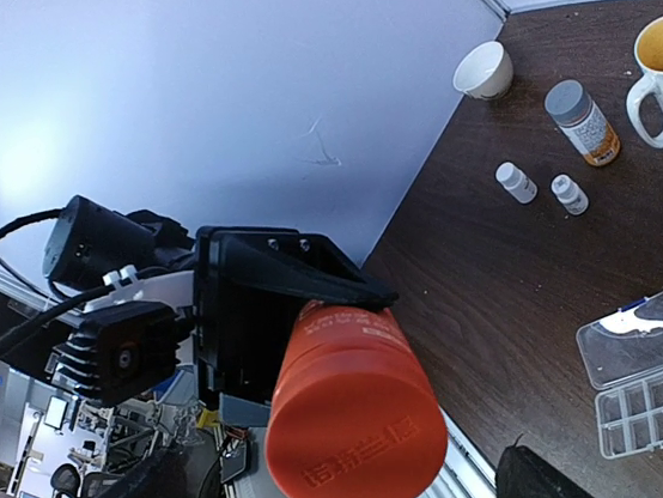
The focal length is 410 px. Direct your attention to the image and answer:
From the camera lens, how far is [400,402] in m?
0.097

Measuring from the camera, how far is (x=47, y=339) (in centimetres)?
74.4

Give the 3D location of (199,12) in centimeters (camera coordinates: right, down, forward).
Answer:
(-23.2, -41.6, 60.7)

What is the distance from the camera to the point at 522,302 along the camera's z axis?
1.486 ft

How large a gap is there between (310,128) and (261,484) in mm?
723

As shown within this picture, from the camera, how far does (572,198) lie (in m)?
0.410

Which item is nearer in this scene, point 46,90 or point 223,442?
point 46,90

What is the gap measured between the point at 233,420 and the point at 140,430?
432.6 centimetres

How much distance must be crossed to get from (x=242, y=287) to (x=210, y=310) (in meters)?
0.020

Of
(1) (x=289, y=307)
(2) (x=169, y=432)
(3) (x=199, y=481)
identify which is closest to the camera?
(1) (x=289, y=307)

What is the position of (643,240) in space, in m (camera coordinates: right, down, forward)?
(0.330, -0.012, 0.342)

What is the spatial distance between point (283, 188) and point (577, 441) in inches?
24.65

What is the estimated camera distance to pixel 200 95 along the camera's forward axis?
2.152 feet

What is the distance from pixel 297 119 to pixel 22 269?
611 mm

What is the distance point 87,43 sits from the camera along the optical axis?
558 millimetres

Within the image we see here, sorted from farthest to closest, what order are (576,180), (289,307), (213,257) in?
1. (576,180)
2. (289,307)
3. (213,257)

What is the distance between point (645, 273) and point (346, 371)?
0.391 meters

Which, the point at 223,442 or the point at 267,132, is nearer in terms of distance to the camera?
the point at 267,132

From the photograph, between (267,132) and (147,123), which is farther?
(267,132)

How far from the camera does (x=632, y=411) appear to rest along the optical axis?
0.919 ft

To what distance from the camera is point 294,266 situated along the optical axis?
0.171 meters

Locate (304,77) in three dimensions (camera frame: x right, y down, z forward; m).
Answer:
(-0.050, -0.316, 0.702)

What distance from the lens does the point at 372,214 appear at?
32.41 inches
